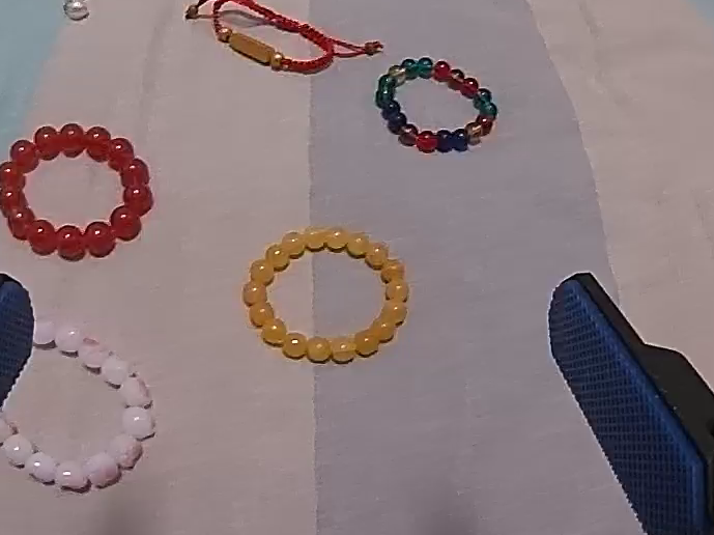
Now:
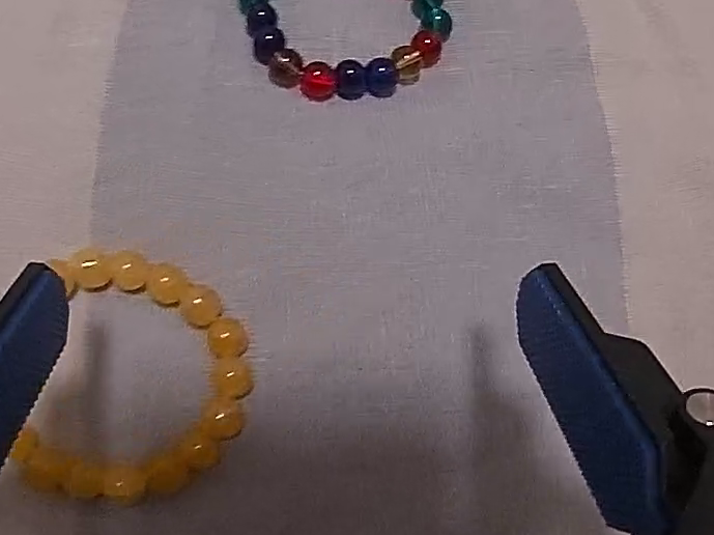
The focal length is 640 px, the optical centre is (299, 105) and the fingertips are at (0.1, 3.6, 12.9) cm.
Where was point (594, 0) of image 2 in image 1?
[580, 95]
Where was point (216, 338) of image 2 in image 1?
[386, 273]
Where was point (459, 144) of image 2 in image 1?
[508, 175]
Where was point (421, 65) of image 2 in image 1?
[482, 133]
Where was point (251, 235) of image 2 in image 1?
[400, 221]
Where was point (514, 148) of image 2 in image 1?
[538, 177]
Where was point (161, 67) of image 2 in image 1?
[337, 135]
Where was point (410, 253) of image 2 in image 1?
[486, 230]
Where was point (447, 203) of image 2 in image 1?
[503, 205]
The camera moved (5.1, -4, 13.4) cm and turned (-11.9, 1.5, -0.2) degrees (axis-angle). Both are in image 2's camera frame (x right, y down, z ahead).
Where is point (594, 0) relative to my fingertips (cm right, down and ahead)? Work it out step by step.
Match in image 1: (580, 95)
Lens distortion: too large to triangulate
Depth ≈ 21.4 cm
Right of the camera ≈ 10.8 cm
Down from the camera ≈ -3.8 cm
Offset = (right, down, depth) - fingertips = (10.8, -3.8, 21.4) - (0.1, 3.6, 12.9) = (10.7, -7.4, 8.5) cm
Would closing now pinch that exact spot? no
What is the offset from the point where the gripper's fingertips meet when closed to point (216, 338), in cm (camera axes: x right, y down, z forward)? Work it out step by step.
Match in image 1: (386, 273)
Lens distortion: small
With the camera's turn undone = (386, 273) rotated by (11.9, -1.5, 0.2) degrees = (366, 136)
Shift in y = 136 - 338 = -202 px
Pixels from centre = 136 - 105 = 31 px
Depth = (focal length × move down - pixels from centre × move ahead) / shift = (640 × (-4) - 31 × 13.4) / (-202) = (-2560 - 415.4) / (-202) = -2975.4 / (-202) = 14.7 cm
Right of the camera ≈ -2.0 cm
Down from the camera ≈ 5.7 cm
Offset = (right, down, depth) - fingertips = (-2.0, 5.7, 14.7) - (0.1, 3.6, 12.9) = (-2.1, 2.1, 1.8) cm
Would closing now pinch that exact spot? no
